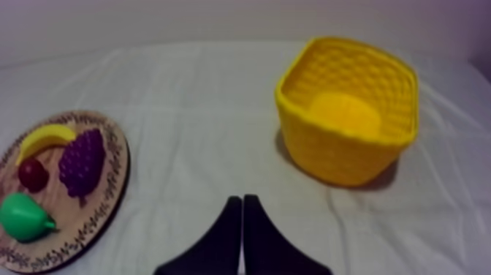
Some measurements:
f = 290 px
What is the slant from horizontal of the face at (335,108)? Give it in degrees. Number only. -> 3
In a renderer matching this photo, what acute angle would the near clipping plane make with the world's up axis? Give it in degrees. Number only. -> 48
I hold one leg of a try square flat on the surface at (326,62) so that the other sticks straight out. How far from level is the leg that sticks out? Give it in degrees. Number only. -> 11
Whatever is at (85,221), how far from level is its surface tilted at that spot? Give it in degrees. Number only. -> 8
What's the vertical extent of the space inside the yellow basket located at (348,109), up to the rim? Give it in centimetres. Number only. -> 10.1
